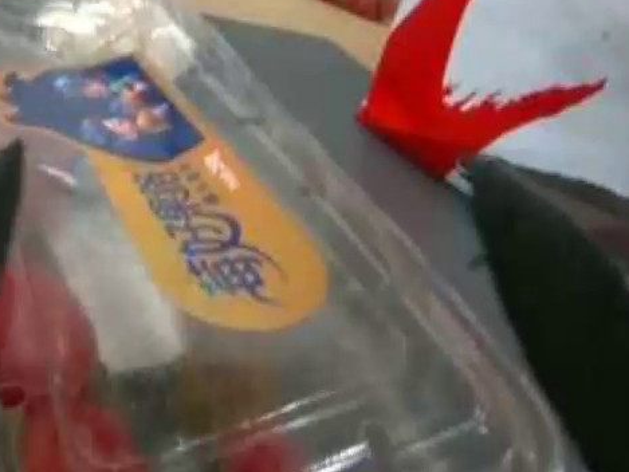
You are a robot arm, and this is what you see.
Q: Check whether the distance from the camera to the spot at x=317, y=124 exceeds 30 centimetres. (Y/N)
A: Y.
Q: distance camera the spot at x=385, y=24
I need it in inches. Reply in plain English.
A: The spot at x=385, y=24 appears at a camera distance of 28.9 inches.
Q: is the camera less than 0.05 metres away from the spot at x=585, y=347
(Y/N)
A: N.
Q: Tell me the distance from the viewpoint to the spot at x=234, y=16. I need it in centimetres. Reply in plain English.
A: The spot at x=234, y=16 is at a depth of 49.8 centimetres.
